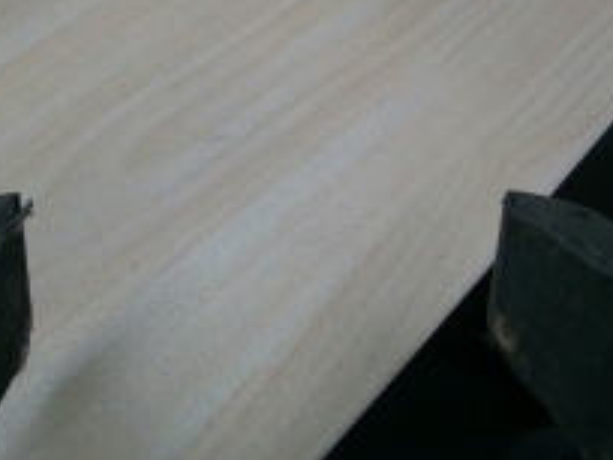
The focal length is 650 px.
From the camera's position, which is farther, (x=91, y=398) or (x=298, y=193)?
(x=298, y=193)

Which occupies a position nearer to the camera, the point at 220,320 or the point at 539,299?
the point at 539,299

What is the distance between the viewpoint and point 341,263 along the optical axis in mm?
132

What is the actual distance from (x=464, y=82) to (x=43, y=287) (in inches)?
4.18

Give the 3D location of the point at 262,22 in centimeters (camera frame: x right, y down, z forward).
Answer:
(-1.1, -5.2, 16.2)

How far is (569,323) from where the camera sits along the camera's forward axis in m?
0.086

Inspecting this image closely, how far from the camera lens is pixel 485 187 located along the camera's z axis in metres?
0.145

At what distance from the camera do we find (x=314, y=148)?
0.475 feet

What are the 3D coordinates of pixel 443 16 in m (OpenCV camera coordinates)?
(0.034, -0.055, 0.170)

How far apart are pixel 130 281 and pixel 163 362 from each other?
17 millimetres

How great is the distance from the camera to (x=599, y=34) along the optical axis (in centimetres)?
17.2

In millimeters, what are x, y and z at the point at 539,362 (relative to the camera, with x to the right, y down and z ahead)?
(30, 17, 92)

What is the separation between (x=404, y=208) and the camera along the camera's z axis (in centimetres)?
14.0

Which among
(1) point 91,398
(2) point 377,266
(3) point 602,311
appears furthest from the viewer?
(2) point 377,266

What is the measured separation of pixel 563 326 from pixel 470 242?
0.173 feet

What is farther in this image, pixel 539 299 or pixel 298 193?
pixel 298 193

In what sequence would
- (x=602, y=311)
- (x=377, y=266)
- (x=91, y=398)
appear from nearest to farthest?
(x=602, y=311), (x=91, y=398), (x=377, y=266)

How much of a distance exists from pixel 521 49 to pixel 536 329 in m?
0.097

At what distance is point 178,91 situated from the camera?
14.8 cm

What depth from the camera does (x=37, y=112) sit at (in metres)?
0.140

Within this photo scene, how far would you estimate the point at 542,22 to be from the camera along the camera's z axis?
0.172m

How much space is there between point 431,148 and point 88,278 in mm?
79
